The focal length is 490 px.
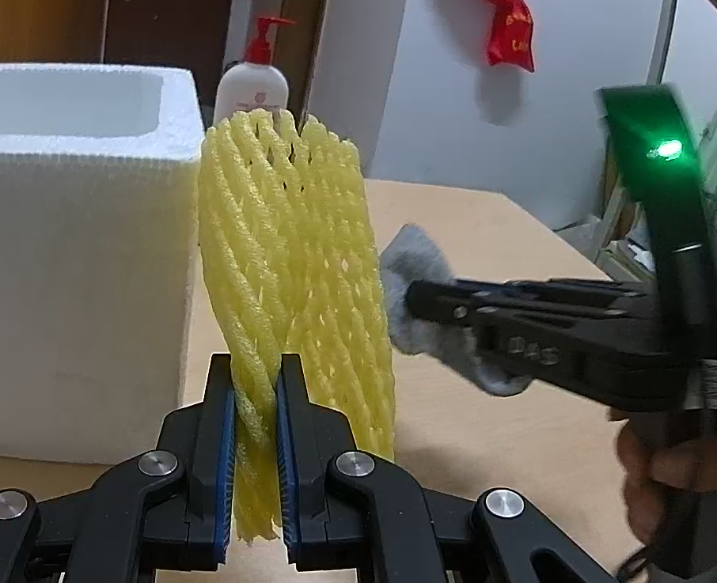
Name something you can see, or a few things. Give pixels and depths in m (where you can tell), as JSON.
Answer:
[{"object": "grey sock", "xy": [413, 259], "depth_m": 0.255}, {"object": "pump bottle", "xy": [254, 81], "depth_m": 0.466}, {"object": "yellow foam net sleeve", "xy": [294, 278]}, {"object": "white foam box", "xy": [5, 278], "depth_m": 0.136}]

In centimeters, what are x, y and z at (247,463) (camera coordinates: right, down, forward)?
(-2.5, 4.2, 11.1)

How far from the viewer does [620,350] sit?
0.13 m

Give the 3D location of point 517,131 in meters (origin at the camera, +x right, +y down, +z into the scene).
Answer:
(0.727, -0.671, 1.991)

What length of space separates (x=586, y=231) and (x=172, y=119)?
243.1 centimetres

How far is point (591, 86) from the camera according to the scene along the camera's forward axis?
2.02 meters

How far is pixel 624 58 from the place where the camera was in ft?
6.59

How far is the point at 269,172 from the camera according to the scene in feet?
0.40

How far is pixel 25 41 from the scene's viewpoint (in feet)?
3.80

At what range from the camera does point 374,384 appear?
136 mm

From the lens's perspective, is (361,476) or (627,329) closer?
(361,476)

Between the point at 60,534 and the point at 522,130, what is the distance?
2.21 metres

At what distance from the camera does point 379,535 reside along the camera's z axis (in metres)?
0.07

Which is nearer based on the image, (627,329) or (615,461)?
(627,329)

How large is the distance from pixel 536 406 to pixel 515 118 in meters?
1.89

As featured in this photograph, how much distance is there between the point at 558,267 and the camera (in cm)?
58.2

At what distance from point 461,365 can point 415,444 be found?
77mm

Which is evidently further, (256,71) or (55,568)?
(256,71)
